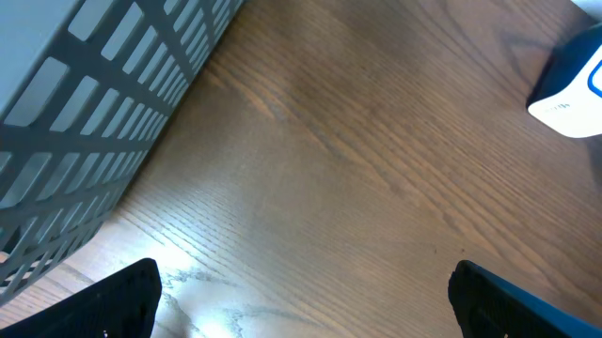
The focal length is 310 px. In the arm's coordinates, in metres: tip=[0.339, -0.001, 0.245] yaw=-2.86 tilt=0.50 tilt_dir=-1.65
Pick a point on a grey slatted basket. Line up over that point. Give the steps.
Grey slatted basket: pixel (85, 115)
Going straight down, the gripper lands at: (259, 200)
Offset right in the picture ≈ -0.092 m
Offset up in the picture ≈ 0.059 m
Picture right, in the arm's axes = (cos(yaw), sin(yaw)) = (cos(-2.86), sin(-2.86)) = (-0.961, -0.278)
Picture up, in the arm's axes = (-sin(yaw), cos(yaw)) = (0.278, -0.961)
Move = offset right × picture right + offset up × picture up = -0.092 × (-0.961, -0.278) + 0.059 × (0.278, -0.961) = (0.105, -0.031) m
New position = tip + move = (0.339, -0.001) + (0.105, -0.031) = (0.444, -0.032) m
Distance to move = √(0.105² + (-0.031)²) = 0.109 m
Lined up before the move (within 0.02 m)? 0.109 ≥ 0.02, so no
